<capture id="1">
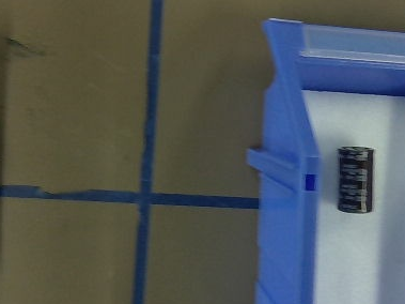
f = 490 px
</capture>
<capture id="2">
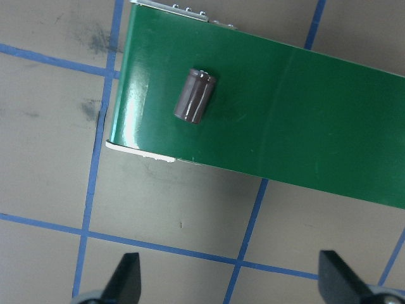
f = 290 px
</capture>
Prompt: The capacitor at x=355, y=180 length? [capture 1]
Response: approx. 5.8 cm

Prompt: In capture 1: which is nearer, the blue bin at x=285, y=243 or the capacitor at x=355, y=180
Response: the blue bin

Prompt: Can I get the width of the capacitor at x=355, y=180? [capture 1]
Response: approx. 3.0 cm

